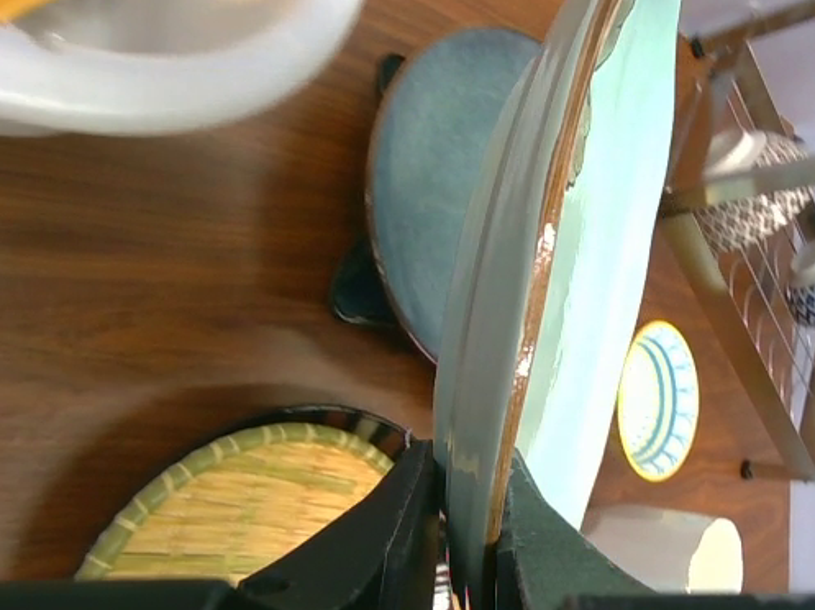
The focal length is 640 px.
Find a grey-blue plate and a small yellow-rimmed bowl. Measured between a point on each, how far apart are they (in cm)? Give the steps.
Grey-blue plate: pixel (435, 156), depth ≈ 35.3 cm
Small yellow-rimmed bowl: pixel (660, 402), depth ≈ 54.6 cm
Offset in the image plane ≈ 22.9 cm
Depth offset = 54.6 - 35.3 = 19.3 cm
Total distance = √(offset in the image plane² + depth offset²) = √(22.9² + 19.3²) = 29.9 cm
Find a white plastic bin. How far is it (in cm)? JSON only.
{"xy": [181, 74], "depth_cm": 15.3}
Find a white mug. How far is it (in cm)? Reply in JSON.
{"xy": [669, 550], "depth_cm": 43.5}
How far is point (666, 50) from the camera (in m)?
0.179
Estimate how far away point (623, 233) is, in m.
0.203
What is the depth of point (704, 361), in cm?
67.3
